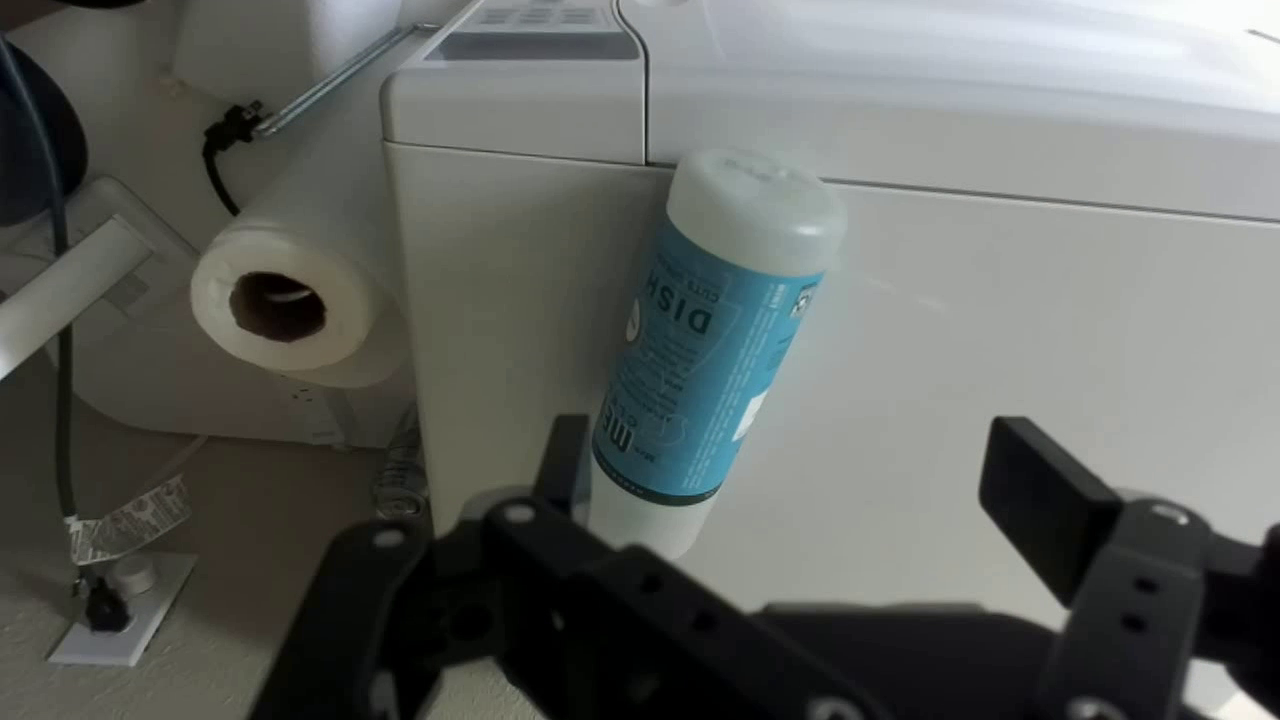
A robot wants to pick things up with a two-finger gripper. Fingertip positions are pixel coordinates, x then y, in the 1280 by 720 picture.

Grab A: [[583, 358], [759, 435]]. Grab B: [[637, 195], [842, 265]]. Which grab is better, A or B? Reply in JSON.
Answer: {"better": "A", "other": "off_balance"}

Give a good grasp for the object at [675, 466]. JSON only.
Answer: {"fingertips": [[592, 342], [778, 391]]}

